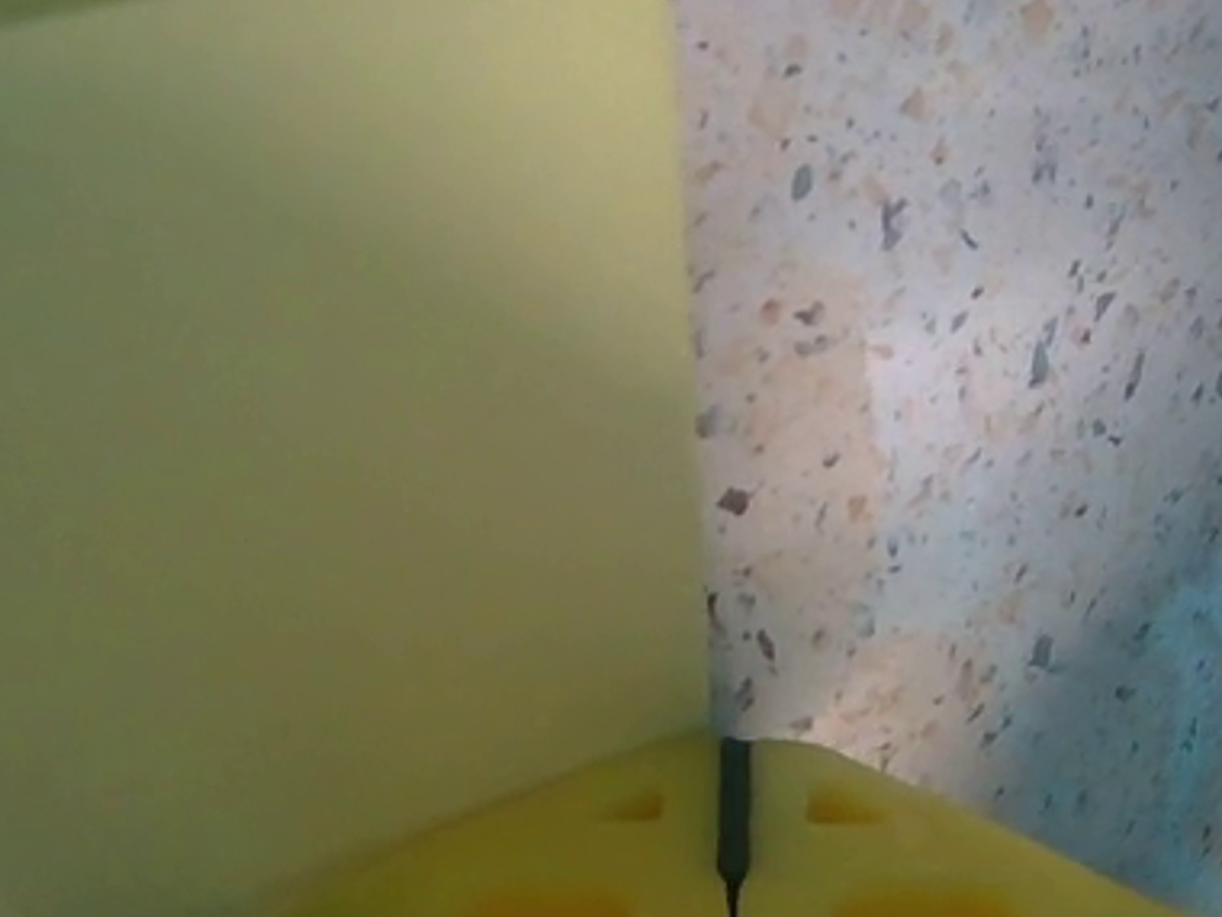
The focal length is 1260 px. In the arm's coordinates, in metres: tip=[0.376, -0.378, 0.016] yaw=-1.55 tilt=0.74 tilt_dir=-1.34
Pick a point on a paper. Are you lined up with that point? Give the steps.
Paper: pixel (194, 509)
Spot straight below the gripper: (709, 784)
Error right in the image ≈ -0.035 m
Error up in the image ≈ 0.036 m
Image right, in the arm's axes = (cos(yaw), sin(yaw)) = (cos(-1.55), sin(-1.55)) = (0.021, -1.000)
Image up, in the arm's axes = (-sin(yaw), cos(yaw)) = (1.000, 0.021)
Move = error right · image right + error up · image up = -0.035 · (0.021, -1.000) + 0.036 · (1.000, 0.021) = (0.035, 0.036) m
Goal = tip + move = (0.376, -0.378) + (0.035, 0.036) = (0.411, -0.342) m
Distance to move = √(0.035² + 0.036²) = 0.050 m
Lined up (within 0.02 m)? 0.050 ≥ 0.02, so no
